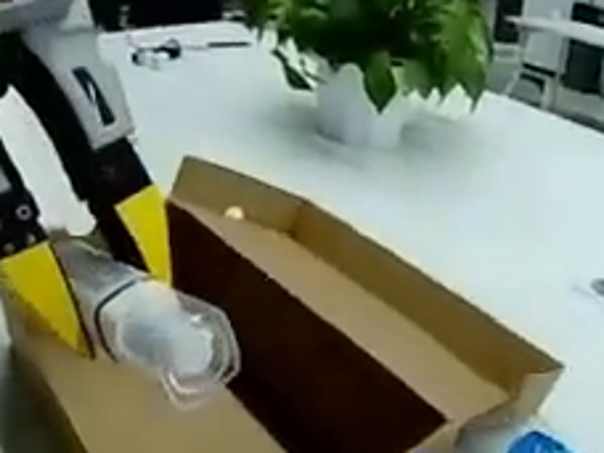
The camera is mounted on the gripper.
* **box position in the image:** (279, 449)
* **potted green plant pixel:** (380, 38)
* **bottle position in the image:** (152, 329)
